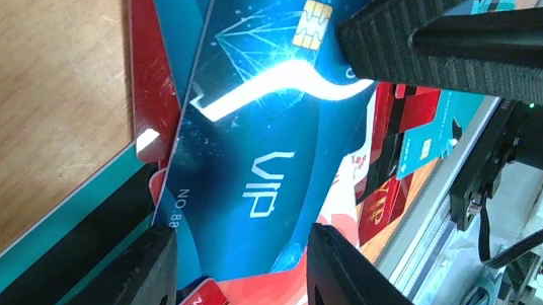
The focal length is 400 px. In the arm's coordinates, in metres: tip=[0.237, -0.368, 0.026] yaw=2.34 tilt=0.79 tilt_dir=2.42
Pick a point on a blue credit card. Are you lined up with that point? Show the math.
Blue credit card: at (275, 116)
Where the gripper would land if lowered straight down: (214, 226)
Offset right in the picture: about 0.016 m
Offset up in the picture: about 0.028 m
Picture right, in the arm's axes = (cos(yaw), sin(yaw)) = (cos(2.34), sin(2.34)) = (-0.696, 0.718)
Picture up, in the arm's axes = (-sin(yaw), cos(yaw)) = (-0.718, -0.696)
Move = offset right * picture right + offset up * picture up = 0.016 * (-0.696, 0.718) + 0.028 * (-0.718, -0.696) = (-0.031, -0.008) m
Goal = tip + move = (0.237, -0.368) + (-0.031, -0.008) = (0.206, -0.376) m
Distance to move = sqrt((-0.031)^2 + (-0.008)^2) = 0.032 m
Lined up (within 0.02 m)? 0.032 >= 0.02, so no
